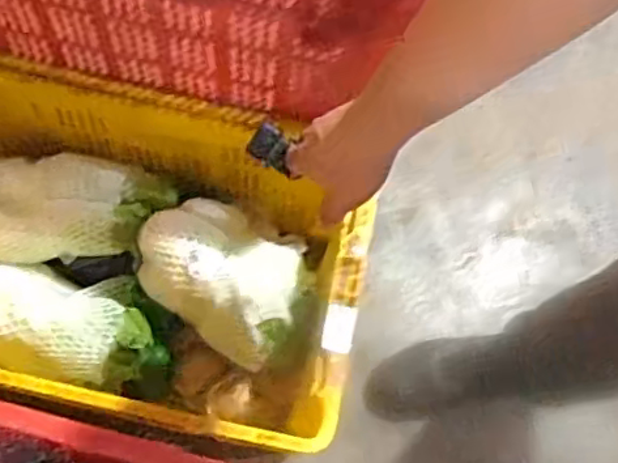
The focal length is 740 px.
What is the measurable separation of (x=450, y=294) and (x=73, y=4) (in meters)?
0.698

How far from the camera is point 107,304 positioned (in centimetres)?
100.7

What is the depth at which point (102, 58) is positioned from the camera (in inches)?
37.04

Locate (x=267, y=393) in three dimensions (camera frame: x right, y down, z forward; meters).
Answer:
(-0.059, 0.228, 1.027)

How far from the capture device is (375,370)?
112.9cm

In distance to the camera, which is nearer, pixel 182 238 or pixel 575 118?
pixel 182 238

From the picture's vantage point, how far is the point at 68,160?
3.416 feet

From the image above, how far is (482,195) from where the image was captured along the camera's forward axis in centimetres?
126.7

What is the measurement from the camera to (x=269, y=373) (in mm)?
1039

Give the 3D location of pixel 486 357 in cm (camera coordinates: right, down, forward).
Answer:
(27.8, 19.8, 115.7)

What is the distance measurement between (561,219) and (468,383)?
32.8cm

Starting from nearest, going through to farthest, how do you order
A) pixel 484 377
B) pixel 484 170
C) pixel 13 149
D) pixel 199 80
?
pixel 199 80
pixel 13 149
pixel 484 377
pixel 484 170

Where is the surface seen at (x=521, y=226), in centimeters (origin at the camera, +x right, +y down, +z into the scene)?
(35.4, -0.7, 124.7)

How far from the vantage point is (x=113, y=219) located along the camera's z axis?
101.9 cm

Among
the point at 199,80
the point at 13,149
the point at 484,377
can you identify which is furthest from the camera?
the point at 484,377

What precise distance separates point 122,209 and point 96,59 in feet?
0.667

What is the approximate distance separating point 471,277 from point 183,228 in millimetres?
493

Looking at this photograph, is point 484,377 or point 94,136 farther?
point 484,377

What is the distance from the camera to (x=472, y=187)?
1273mm

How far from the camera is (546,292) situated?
1198mm

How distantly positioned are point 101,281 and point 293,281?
29.0 cm

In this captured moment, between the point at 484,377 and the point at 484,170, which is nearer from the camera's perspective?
the point at 484,377

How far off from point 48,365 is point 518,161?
2.731 feet
